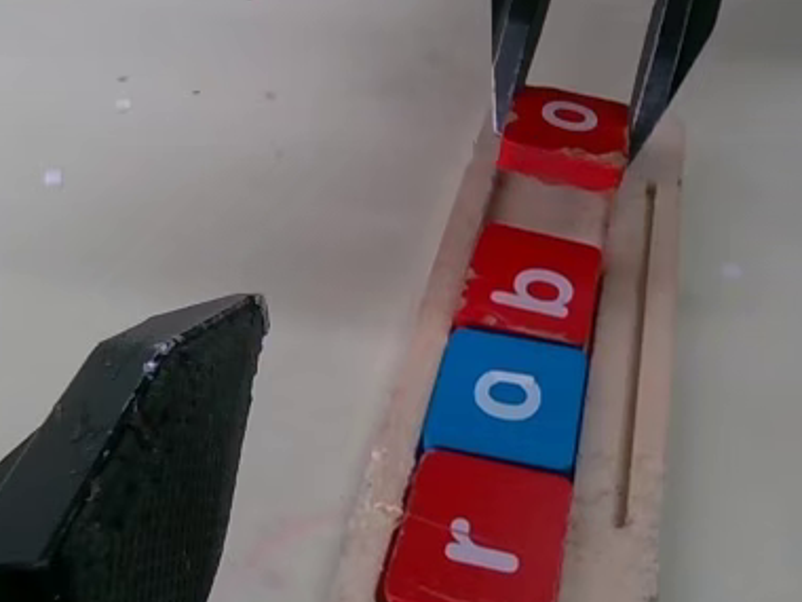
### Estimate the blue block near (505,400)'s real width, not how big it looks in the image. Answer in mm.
31mm.

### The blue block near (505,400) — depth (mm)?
177mm.

